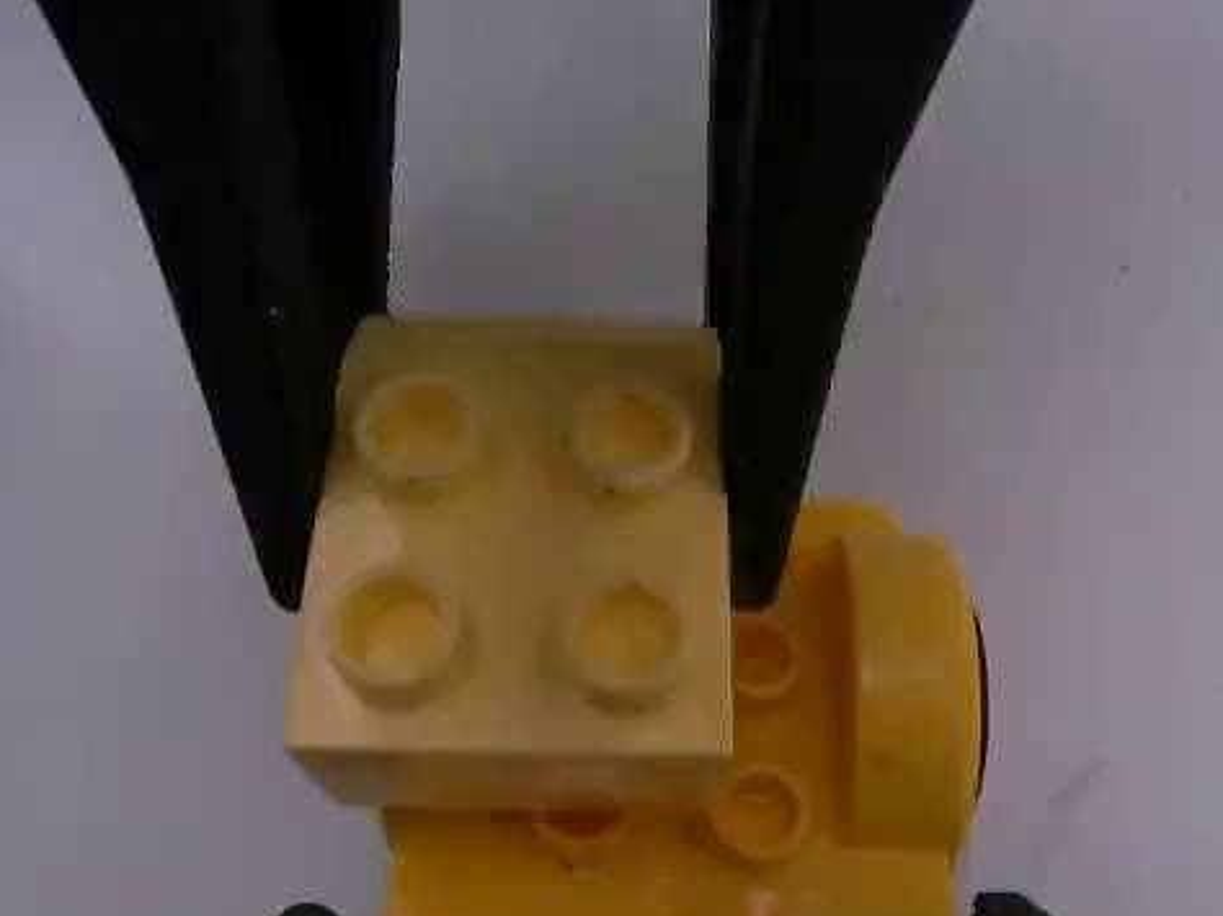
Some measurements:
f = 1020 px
To fit around the pale block, the fingers should spread thirty-one millimetres.
As far as I can tell, the pale block is seventy-seven millimetres from the camera.
